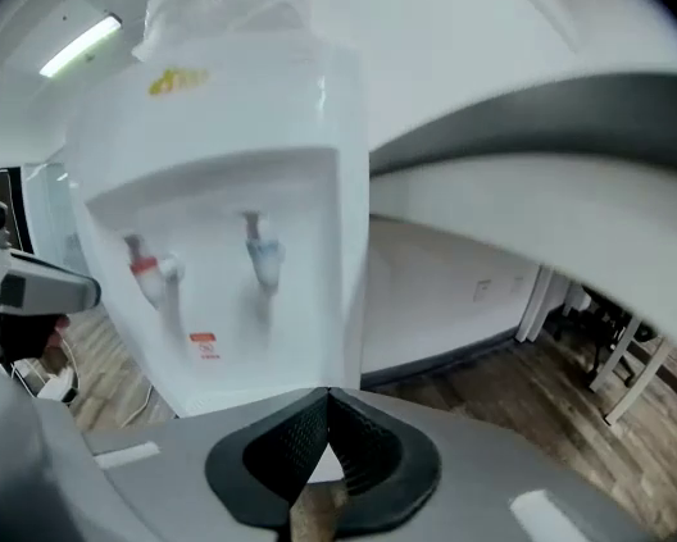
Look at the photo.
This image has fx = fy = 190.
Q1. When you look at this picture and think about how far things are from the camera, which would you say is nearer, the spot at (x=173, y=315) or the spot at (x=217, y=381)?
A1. The spot at (x=173, y=315) is nearer.

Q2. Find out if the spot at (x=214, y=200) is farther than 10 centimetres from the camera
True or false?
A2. True

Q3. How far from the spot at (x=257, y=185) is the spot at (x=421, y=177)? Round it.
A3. It comes to 14 centimetres.

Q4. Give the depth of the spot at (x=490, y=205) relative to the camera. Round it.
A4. Around 9 centimetres.

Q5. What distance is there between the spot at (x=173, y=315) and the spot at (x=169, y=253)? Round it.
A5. I'd say 8 centimetres.

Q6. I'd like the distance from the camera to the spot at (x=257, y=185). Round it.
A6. Somewhere near 16 centimetres.

